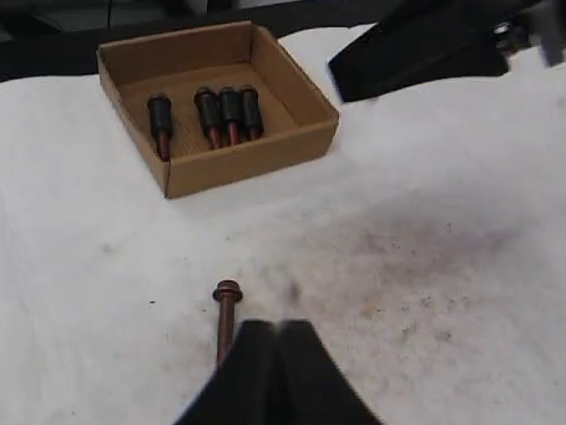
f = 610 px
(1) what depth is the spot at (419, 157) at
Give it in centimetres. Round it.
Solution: approximately 56 centimetres
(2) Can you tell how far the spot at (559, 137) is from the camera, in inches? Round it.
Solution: approximately 24 inches
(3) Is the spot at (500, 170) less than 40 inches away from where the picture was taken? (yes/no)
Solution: yes
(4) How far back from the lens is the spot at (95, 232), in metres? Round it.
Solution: approximately 0.43 metres
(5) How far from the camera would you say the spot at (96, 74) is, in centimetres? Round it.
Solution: approximately 55 centimetres
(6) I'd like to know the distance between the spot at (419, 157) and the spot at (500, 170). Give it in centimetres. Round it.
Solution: approximately 8 centimetres
